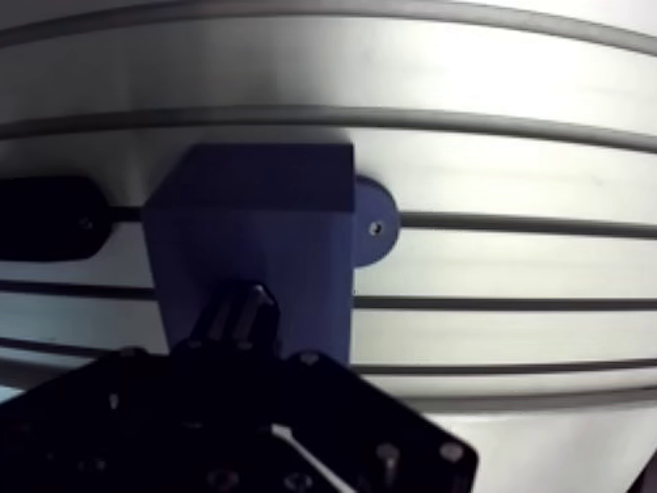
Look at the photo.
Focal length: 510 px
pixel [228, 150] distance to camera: 215 mm.
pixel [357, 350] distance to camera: 284 mm.
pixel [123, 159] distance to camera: 230 mm.
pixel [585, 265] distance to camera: 250 mm.
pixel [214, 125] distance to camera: 222 mm.
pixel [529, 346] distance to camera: 280 mm.
